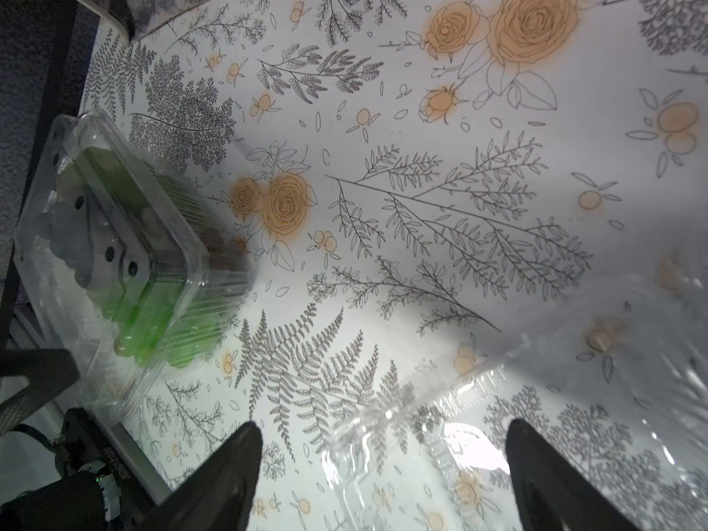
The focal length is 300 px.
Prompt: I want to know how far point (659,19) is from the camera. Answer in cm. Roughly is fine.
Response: 12 centimeters

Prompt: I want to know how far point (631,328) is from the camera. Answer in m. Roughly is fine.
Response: 0.12 meters

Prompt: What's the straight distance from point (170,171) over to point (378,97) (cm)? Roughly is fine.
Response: 21 centimeters

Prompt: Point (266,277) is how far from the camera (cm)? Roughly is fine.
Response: 22 centimeters

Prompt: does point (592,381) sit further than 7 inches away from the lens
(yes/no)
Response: No

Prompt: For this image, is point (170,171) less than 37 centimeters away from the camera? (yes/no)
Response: Yes

